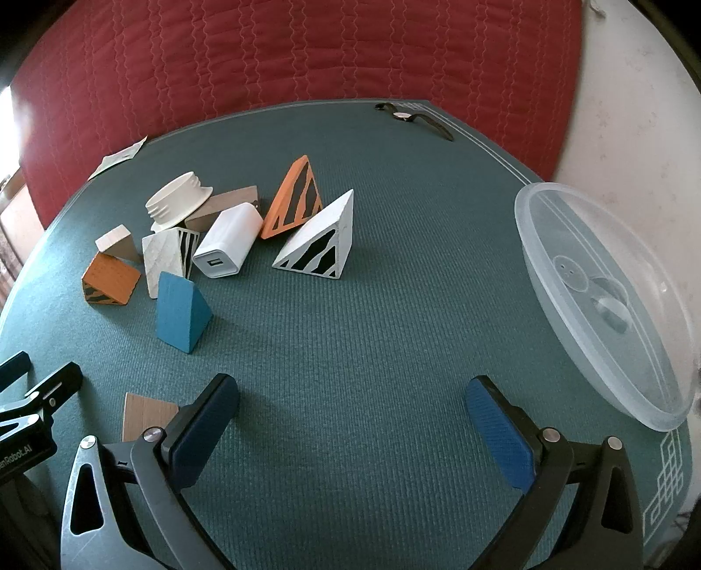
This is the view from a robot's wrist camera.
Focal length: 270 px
est. distance the surface at x=155, y=333 to the surface at x=263, y=323 - 0.07 m
the surface at x=272, y=206 distance from lens - 0.16 m
distance camera to the surface at x=493, y=357 - 0.12 m
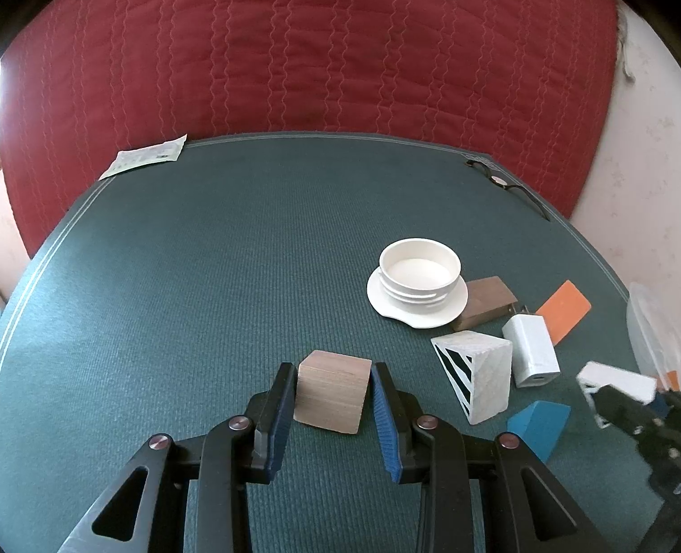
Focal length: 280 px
est. distance the surface at x=162, y=345 to the surface at x=433, y=100 - 0.57 m
the surface at x=521, y=440 distance from lens - 0.06 m
distance camera to the surface at x=383, y=180 - 0.32 m
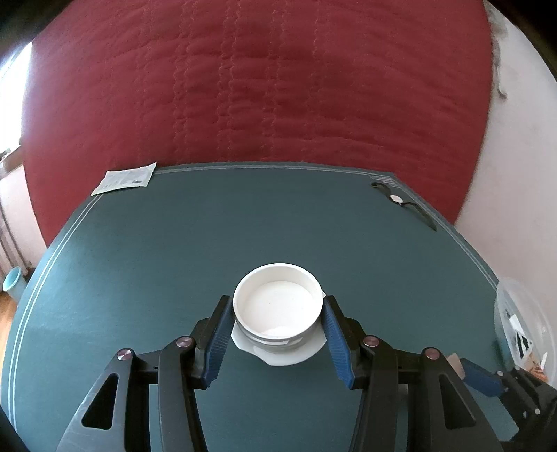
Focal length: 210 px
est. distance the surface at x=343, y=174 to the surface at x=230, y=393 - 0.47 m
the surface at x=230, y=393 distance from lens - 0.12 m
distance camera to the surface at x=432, y=308 - 0.20 m
